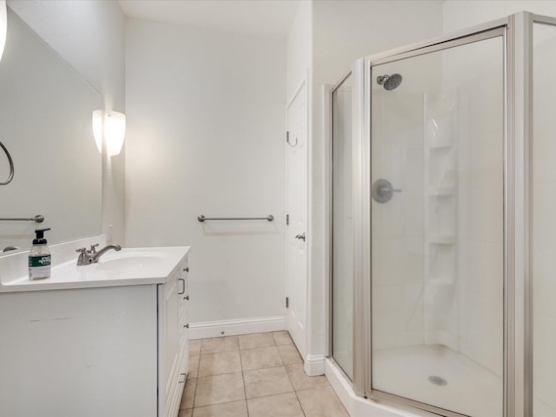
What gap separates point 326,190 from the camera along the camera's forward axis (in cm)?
187

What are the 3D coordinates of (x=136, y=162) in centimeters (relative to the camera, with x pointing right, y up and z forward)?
(-111, 36, 232)

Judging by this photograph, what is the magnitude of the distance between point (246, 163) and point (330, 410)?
1841mm

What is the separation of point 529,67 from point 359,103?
694 millimetres

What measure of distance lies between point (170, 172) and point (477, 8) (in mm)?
2442

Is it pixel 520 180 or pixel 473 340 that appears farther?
pixel 473 340

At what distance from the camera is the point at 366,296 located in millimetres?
1445

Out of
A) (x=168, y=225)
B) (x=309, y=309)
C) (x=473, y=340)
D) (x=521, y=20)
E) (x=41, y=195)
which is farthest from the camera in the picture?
(x=168, y=225)

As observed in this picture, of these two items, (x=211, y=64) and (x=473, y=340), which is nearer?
(x=473, y=340)

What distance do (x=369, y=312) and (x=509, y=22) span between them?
141cm

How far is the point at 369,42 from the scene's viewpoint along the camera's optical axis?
193 centimetres

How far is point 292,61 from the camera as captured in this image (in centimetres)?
233

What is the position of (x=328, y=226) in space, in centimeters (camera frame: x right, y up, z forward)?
(34, -11, 186)

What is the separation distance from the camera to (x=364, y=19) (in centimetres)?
192

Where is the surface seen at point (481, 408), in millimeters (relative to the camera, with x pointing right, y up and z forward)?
(902, -888, 1225)

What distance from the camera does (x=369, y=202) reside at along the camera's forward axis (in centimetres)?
146

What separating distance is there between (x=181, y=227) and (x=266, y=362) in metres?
1.23

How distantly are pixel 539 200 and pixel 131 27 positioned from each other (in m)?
2.90

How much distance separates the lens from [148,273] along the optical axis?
3.87 feet

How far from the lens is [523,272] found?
3.52ft

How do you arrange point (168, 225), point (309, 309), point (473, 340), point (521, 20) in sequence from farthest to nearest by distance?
point (168, 225), point (309, 309), point (473, 340), point (521, 20)

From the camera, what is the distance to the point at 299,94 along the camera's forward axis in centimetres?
211

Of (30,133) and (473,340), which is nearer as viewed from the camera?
(30,133)
